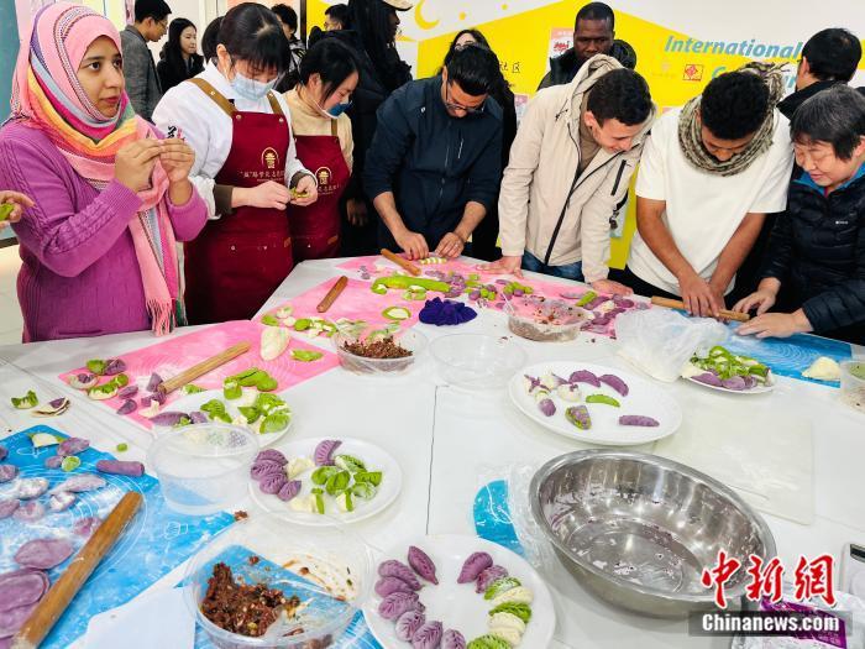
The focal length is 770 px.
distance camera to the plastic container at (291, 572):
101 centimetres
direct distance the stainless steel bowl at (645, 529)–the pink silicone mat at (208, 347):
90 centimetres
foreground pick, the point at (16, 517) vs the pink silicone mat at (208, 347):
the point at (16, 517)
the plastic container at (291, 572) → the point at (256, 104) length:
129 centimetres
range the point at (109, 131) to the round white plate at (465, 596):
112 centimetres
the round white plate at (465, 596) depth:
99 centimetres
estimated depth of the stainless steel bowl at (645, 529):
118 centimetres
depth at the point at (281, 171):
202 centimetres
